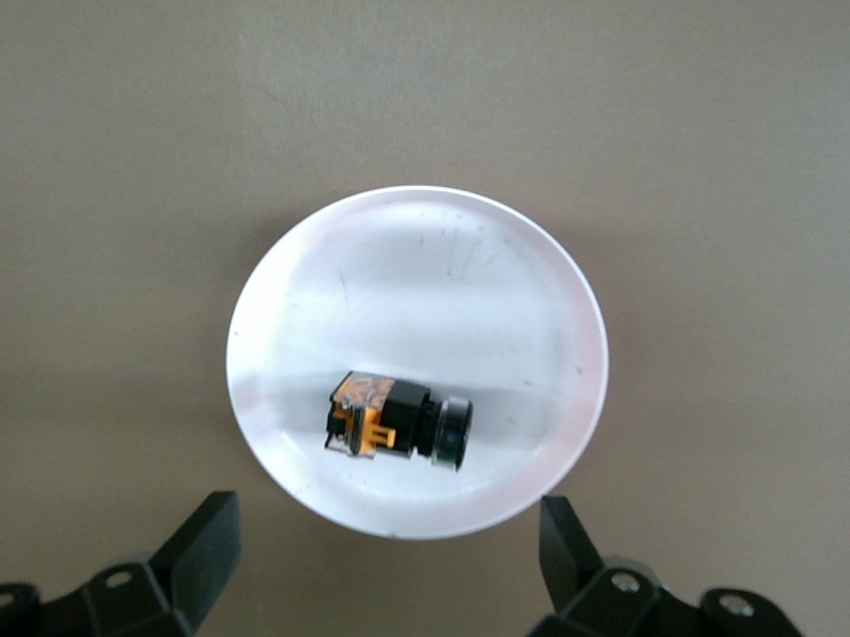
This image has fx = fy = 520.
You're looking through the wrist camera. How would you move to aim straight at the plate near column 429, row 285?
right by 1.2 centimetres, up by 6.6 centimetres
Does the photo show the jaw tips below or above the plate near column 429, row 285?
below
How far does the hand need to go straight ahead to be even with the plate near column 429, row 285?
10.0 centimetres
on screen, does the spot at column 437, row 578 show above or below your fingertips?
below
